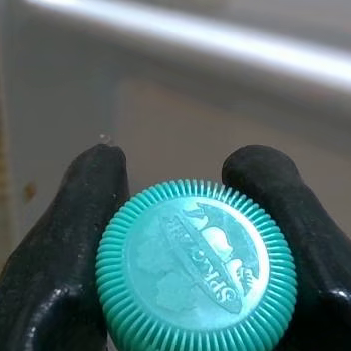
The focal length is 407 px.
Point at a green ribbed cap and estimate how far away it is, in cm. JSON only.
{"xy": [196, 280], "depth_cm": 6.2}
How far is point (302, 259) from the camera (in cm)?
6.3
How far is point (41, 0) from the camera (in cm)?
23.5
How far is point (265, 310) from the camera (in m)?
0.060
